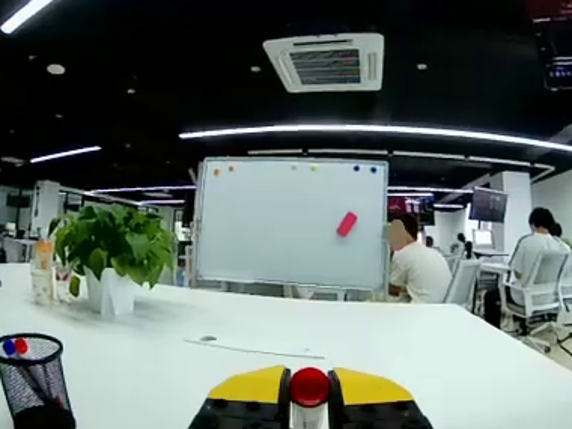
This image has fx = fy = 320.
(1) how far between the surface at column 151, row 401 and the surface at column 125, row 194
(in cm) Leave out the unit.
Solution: 511.6
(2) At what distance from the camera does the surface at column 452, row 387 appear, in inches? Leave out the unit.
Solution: 15.0
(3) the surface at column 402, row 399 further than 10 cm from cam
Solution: No
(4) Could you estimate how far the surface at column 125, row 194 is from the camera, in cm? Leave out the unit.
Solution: 478.1
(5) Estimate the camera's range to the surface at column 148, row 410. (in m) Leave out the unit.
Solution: 0.313
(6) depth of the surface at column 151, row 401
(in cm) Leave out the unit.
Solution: 33.6
